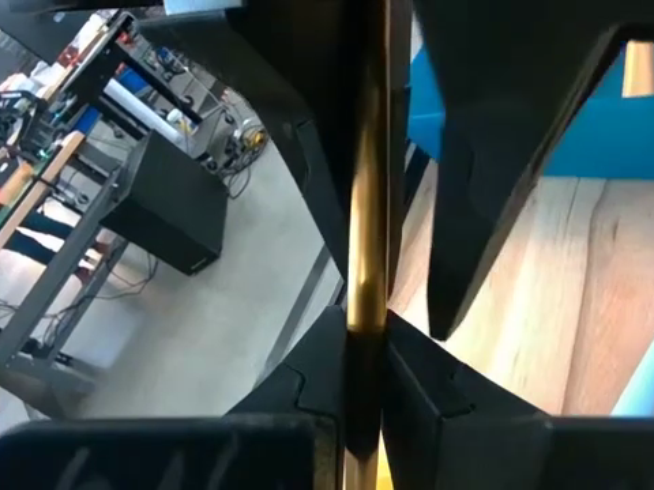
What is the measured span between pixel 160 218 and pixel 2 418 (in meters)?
2.117

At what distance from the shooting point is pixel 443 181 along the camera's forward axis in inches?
2.85

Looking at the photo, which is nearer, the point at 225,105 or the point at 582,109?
the point at 582,109

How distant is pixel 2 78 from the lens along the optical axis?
3881 mm

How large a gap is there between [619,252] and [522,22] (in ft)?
0.707

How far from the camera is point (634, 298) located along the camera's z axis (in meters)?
0.207

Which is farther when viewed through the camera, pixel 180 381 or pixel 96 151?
pixel 96 151

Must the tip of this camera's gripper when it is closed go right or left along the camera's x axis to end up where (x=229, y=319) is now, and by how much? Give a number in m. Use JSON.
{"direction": "left", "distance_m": 0.448}

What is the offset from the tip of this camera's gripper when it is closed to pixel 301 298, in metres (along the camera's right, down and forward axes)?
(-0.109, 0.191, 1.621)

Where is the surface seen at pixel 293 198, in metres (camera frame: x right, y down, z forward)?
(-0.167, -0.231, 2.184)

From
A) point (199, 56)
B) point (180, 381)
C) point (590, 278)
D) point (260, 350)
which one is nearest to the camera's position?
point (199, 56)

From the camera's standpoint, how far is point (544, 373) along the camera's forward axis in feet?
0.703

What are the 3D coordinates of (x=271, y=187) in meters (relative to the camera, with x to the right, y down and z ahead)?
(-0.302, -0.314, 2.400)

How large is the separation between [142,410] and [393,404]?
88.58 inches

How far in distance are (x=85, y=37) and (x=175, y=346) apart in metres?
2.231

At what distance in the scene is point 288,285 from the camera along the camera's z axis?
1839 millimetres

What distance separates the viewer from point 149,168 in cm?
221.3

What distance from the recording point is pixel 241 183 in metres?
2.667

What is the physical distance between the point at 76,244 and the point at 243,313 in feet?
3.545

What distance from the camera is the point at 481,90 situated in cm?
5.9

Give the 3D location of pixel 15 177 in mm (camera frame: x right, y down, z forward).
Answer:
(-1873, -405, 2594)

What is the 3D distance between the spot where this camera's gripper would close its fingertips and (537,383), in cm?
14.8

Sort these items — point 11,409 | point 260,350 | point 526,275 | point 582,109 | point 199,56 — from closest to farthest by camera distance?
point 199,56 < point 582,109 < point 526,275 < point 260,350 < point 11,409

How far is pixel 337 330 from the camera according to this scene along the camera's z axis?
0.294ft

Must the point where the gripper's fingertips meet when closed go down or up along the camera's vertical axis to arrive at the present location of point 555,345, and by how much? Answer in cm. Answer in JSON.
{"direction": "down", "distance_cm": 2.9}

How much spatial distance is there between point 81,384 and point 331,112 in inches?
115.33
